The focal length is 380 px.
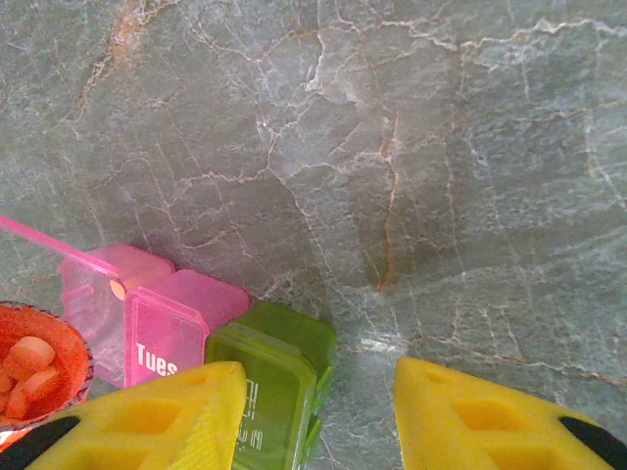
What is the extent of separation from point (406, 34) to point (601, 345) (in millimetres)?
78

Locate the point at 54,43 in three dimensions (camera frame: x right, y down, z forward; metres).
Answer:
(-0.085, -0.061, 0.123)

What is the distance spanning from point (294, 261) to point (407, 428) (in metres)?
0.049

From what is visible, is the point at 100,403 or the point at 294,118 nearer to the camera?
the point at 100,403

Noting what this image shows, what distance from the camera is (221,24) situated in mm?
97

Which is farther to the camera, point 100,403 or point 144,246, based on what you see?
point 144,246

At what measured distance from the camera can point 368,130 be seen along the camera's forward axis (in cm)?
8.9

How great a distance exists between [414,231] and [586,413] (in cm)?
5.5

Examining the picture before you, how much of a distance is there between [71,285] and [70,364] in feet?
0.101

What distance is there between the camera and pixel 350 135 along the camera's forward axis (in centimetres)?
9.1

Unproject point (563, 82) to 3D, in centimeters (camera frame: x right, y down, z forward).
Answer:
(4.7, -2.8, 7.2)

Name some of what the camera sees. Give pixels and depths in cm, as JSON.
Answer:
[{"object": "open pink box", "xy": [98, 284], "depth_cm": 11.5}, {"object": "green box", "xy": [274, 382], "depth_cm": 8.8}]

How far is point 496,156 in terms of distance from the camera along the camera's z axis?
7.9 centimetres

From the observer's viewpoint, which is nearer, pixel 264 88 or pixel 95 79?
pixel 264 88

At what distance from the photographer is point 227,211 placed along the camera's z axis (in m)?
0.111

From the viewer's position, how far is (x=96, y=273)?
112 mm

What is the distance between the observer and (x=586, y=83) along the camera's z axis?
0.070 metres

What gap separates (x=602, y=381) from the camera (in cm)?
8.2
